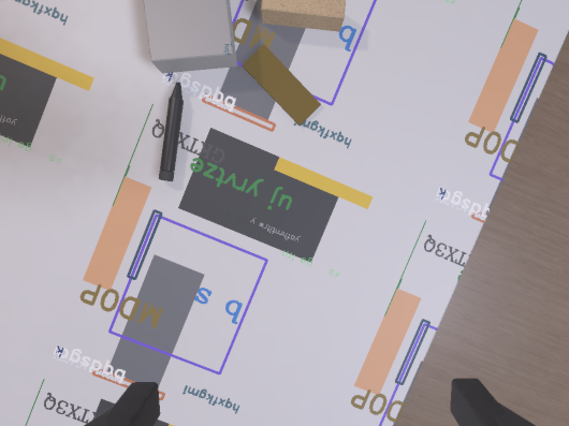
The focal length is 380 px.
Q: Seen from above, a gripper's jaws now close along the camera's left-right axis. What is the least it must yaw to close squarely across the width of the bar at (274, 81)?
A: about 44°
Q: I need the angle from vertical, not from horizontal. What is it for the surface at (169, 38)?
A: about 90°
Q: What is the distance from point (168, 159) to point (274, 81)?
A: about 11 cm
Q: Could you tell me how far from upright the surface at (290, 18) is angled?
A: about 0°
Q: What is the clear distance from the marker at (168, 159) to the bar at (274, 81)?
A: about 5 cm
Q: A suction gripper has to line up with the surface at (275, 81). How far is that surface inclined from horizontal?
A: about 0°
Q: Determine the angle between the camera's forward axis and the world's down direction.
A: about 1°
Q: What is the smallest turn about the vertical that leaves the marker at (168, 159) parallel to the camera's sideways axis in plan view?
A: about 81°
